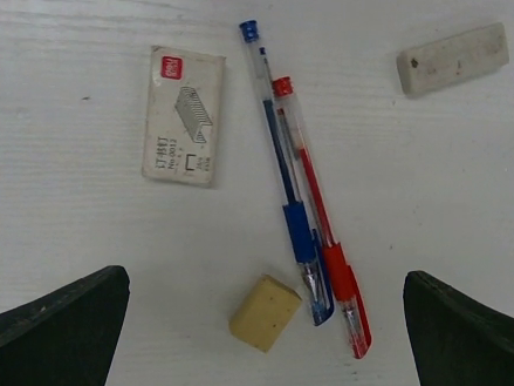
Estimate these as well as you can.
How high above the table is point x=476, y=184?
approximately 0.0 inches
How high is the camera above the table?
approximately 8.4 inches
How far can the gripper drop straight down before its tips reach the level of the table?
approximately 2.9 inches
